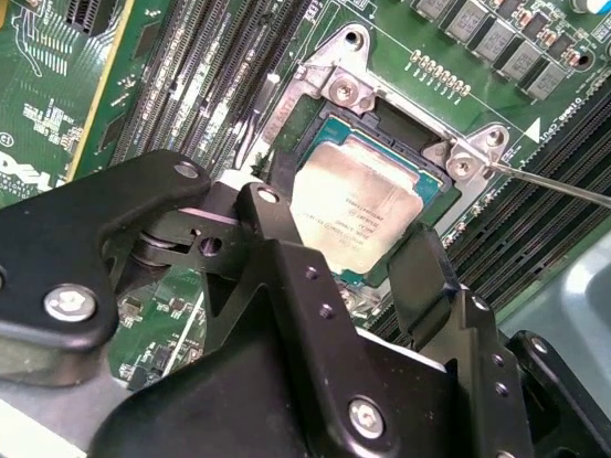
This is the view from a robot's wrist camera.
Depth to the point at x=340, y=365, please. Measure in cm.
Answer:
6.8 cm.
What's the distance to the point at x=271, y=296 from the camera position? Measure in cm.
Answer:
8.4 cm.
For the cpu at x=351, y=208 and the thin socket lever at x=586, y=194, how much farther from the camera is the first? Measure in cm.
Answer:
4.3 cm.
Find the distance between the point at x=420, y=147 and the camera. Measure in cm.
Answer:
14.5 cm.
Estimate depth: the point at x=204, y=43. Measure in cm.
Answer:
12.9 cm.
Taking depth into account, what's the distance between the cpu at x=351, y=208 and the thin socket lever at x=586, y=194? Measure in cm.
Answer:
6.9 cm.
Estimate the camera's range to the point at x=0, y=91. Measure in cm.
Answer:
14.1 cm.
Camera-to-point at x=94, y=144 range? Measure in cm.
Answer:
12.2 cm.
